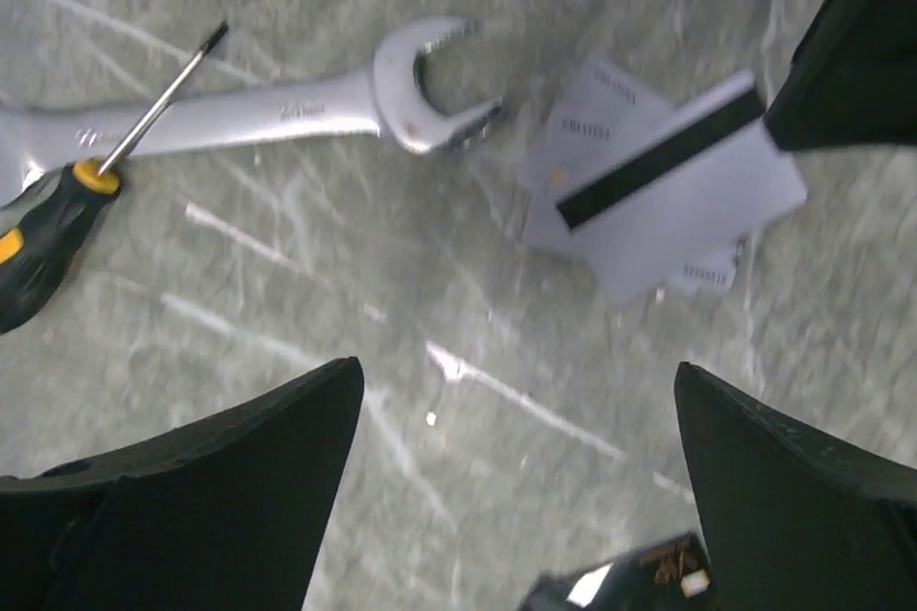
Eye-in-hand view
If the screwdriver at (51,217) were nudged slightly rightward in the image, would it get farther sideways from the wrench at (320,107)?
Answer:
no
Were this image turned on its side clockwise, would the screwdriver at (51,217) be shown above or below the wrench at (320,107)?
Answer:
above
